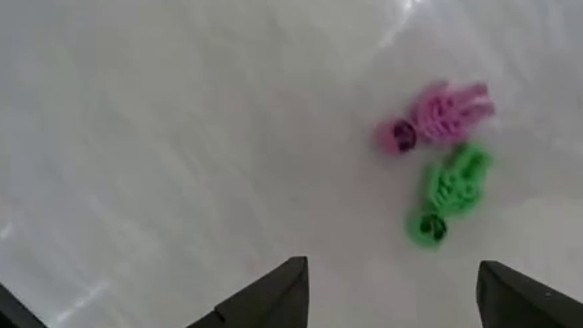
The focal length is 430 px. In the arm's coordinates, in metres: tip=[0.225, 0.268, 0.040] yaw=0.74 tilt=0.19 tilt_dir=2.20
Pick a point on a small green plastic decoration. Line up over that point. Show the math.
Small green plastic decoration: pixel (453, 193)
Going straight down, the gripper lands at: (383, 239)
Offset right in the picture: about 0.022 m
Offset up in the picture: about 0.017 m
Picture right, in the arm's axes = (cos(yaw), sin(yaw)) = (cos(0.74), sin(0.74)) = (0.738, 0.674)
Picture up, in the arm's axes = (-sin(yaw), cos(yaw)) = (-0.674, 0.738)
Move = offset right * picture right + offset up * picture up = 0.022 * (0.738, 0.674) + 0.017 * (-0.674, 0.738) = (0.005, 0.027) m
New position = tip + move = (0.225, 0.268) + (0.005, 0.027) = (0.230, 0.295) m
Length of the move = sqrt(0.005^2 + 0.027^2) = 0.027 m
Lined up before the move (within 0.02 m)? 0.027 >= 0.02, so no
